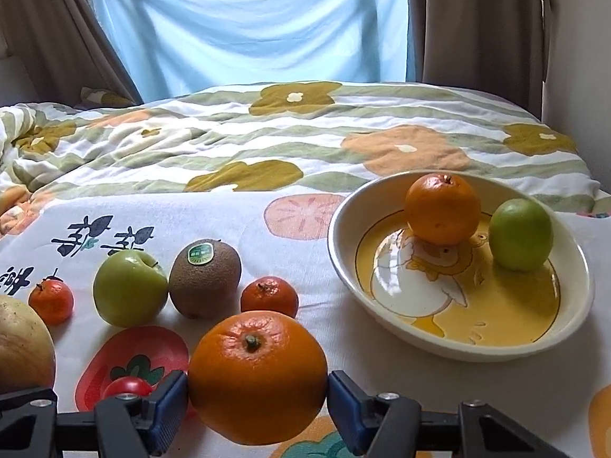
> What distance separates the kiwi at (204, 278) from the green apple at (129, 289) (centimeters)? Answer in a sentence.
The segment joining the kiwi at (204, 278) and the green apple at (129, 289) has a length of 5 centimeters.
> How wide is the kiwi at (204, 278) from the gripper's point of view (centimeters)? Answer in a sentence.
To grasp the kiwi at (204, 278), the gripper must open about 5 centimeters.
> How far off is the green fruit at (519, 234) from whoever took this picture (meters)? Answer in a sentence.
The green fruit at (519, 234) has a depth from the camera of 0.23 meters.
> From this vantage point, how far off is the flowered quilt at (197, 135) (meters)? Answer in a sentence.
The estimated depth of the flowered quilt at (197, 135) from the camera is 1.03 meters.
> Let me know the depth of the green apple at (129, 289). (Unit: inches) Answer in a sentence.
The z-distance from the camera to the green apple at (129, 289) is 10 inches.
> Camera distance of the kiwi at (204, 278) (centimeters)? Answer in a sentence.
Measured from the camera, the kiwi at (204, 278) is 26 centimeters away.
